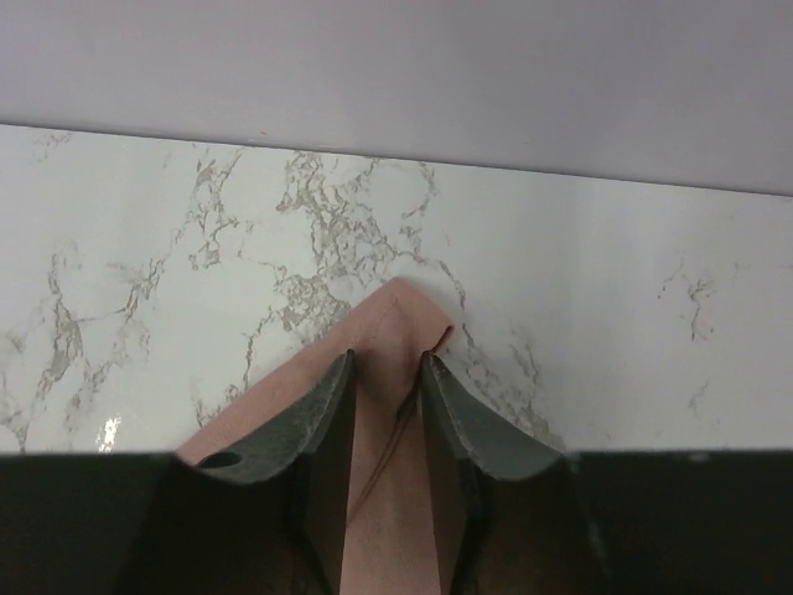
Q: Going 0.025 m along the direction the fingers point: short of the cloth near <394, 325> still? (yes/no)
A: No
